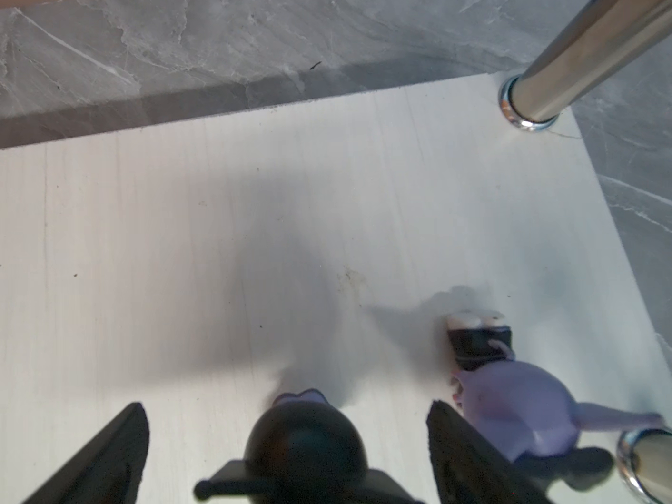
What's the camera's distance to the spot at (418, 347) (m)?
approximately 0.151 m
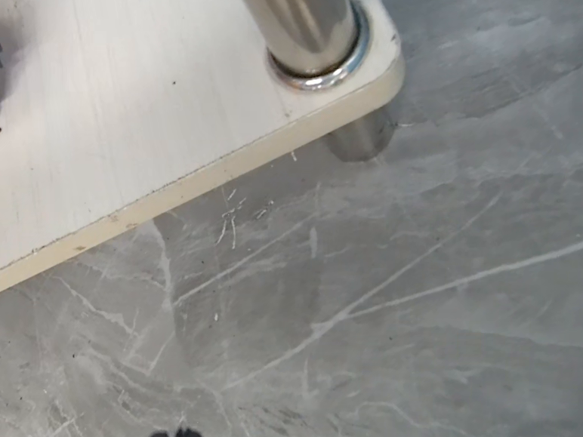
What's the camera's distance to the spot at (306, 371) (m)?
approximately 0.201 m
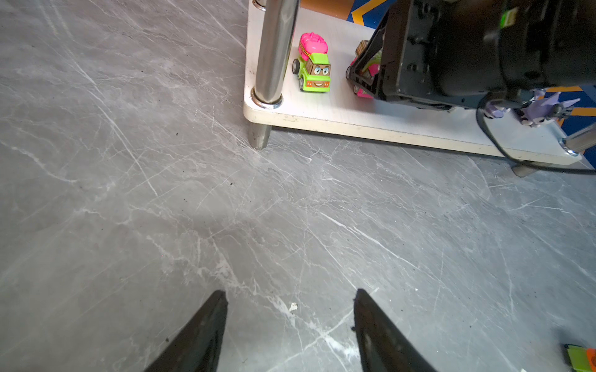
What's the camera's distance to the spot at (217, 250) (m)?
approximately 0.189 m
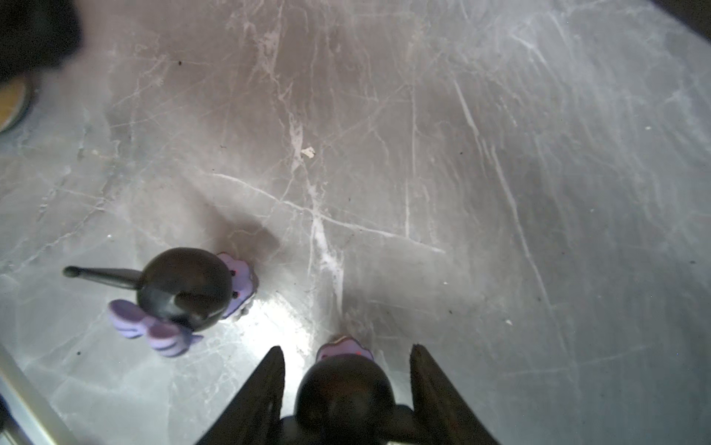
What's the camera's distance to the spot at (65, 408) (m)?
approximately 0.139 m
